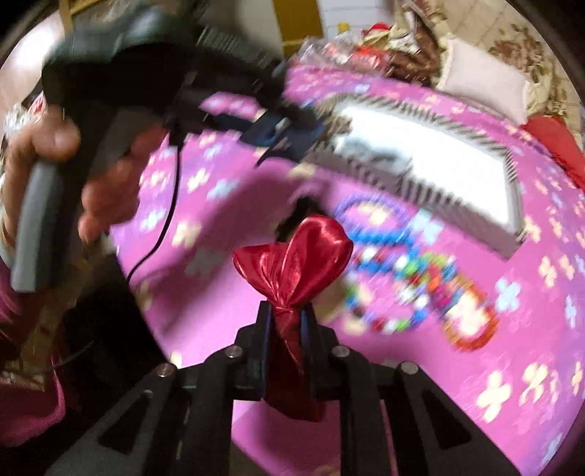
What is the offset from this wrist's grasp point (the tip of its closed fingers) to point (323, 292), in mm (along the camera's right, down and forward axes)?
(32, -3, 45)

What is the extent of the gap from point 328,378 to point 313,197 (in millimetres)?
197

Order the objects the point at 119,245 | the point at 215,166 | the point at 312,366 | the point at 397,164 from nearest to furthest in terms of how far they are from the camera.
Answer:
the point at 312,366 → the point at 397,164 → the point at 119,245 → the point at 215,166

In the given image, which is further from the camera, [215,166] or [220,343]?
[215,166]

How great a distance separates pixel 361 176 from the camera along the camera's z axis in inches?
9.05

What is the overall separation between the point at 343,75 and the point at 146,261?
79.7cm

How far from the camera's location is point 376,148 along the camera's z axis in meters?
0.217

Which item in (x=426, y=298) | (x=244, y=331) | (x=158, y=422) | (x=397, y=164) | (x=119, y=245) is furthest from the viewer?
(x=119, y=245)

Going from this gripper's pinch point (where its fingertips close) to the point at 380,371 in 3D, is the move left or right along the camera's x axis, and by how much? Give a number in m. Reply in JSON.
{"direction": "right", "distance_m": 0.036}

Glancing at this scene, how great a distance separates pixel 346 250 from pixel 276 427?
12.8cm

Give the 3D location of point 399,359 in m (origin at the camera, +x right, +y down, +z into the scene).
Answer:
(0.084, 0.078, 0.131)

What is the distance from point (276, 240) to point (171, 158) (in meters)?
0.338

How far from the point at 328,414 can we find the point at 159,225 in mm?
288

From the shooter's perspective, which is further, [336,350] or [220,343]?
[220,343]

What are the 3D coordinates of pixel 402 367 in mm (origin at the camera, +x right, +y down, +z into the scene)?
(44, 42, 64)

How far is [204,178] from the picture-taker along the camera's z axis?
30.8 cm

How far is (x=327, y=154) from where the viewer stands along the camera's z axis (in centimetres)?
23.8

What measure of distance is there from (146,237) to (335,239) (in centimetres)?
25.7

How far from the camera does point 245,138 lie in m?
0.179

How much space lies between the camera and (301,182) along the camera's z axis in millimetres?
258

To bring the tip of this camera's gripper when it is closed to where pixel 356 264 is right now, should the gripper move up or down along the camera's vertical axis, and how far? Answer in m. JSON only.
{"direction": "up", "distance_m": 0.025}

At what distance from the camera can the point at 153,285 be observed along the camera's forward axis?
0.697ft

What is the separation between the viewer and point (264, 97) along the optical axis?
0.107m

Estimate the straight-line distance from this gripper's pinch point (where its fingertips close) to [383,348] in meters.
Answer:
0.080

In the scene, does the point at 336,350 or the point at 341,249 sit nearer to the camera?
the point at 336,350

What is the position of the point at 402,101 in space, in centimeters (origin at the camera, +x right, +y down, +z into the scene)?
(28.6, -35.4, 38.8)

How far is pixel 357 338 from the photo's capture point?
147 mm
